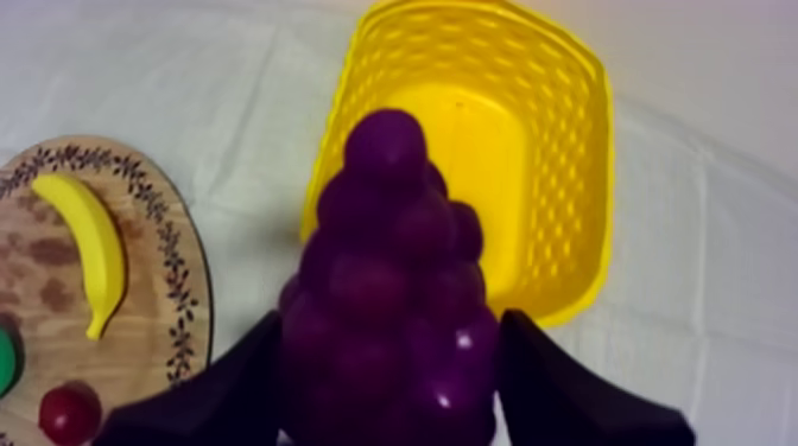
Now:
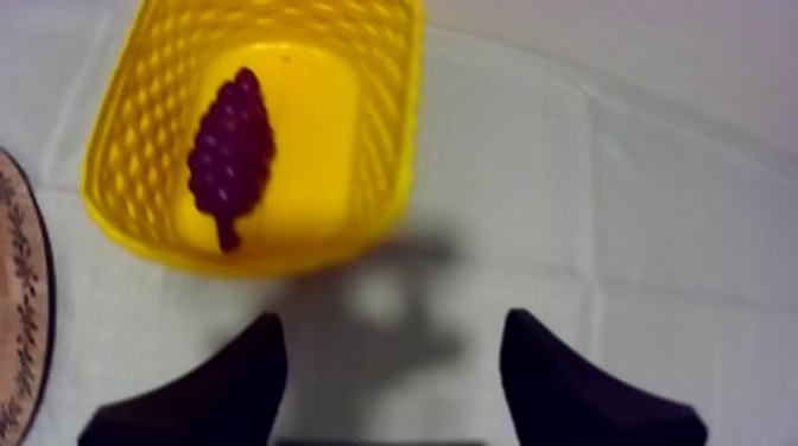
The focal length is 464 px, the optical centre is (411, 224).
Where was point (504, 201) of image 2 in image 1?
[640, 258]
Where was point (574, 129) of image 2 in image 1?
[697, 195]
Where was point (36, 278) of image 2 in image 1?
[195, 302]
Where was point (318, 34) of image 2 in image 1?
[492, 86]
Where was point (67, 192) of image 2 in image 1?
[227, 215]
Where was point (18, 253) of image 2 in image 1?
[172, 274]
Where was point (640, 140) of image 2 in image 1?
[746, 206]
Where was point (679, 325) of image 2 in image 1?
[761, 375]
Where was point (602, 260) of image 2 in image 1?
[709, 315]
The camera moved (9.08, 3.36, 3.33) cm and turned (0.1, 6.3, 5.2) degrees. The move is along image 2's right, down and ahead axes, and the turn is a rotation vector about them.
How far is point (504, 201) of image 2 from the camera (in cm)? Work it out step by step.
In image 1: (640, 258)
Lens distortion: too large to triangulate
Depth by eye ≈ 36.4 cm
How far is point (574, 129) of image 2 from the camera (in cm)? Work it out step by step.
In image 1: (697, 195)
Lens distortion: too large to triangulate
Depth by eye ≈ 39.9 cm
